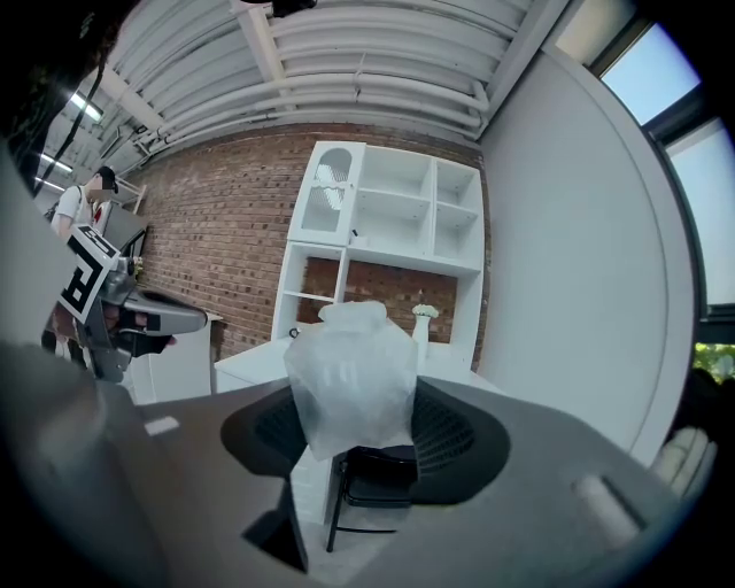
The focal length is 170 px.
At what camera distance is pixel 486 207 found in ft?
3.716

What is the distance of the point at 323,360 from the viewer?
0.069 metres

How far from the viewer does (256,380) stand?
1.313 feet

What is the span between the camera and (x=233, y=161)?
1.127m

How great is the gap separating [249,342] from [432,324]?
4.089 feet

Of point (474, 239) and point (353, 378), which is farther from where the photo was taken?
point (474, 239)

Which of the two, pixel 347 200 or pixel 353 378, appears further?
pixel 347 200

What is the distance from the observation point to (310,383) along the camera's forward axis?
0.221 feet

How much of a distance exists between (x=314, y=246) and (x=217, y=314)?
38.32 inches

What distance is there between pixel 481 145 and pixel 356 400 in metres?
2.071

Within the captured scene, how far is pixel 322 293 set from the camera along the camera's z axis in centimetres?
107.7

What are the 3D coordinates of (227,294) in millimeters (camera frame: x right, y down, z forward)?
(-996, 25, 1064)

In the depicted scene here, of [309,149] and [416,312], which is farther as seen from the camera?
[309,149]

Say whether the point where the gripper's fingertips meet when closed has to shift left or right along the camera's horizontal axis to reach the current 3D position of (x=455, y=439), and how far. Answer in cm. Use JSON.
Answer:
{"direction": "right", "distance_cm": 3.9}

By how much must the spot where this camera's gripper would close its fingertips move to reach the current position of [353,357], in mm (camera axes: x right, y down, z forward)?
(2, -25, -36)

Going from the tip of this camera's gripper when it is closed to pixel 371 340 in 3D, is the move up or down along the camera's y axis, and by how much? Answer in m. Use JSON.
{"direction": "up", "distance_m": 0.031}

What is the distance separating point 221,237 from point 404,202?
4.439ft

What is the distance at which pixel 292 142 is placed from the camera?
114.5cm

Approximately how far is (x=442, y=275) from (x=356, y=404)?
1.162m

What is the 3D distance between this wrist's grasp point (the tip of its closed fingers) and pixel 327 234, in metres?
0.756

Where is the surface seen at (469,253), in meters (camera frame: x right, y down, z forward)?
(0.582, -0.213, 0.881)

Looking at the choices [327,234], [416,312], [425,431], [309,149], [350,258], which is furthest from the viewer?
[309,149]

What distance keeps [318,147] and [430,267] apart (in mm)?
929

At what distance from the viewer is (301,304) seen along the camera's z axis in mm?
1069

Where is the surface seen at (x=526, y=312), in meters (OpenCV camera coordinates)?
(0.858, 0.117, 0.726)

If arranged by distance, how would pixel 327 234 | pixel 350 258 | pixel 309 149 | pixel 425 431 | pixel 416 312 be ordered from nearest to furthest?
pixel 425 431 < pixel 327 234 < pixel 416 312 < pixel 350 258 < pixel 309 149

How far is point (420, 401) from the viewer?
0.070 meters
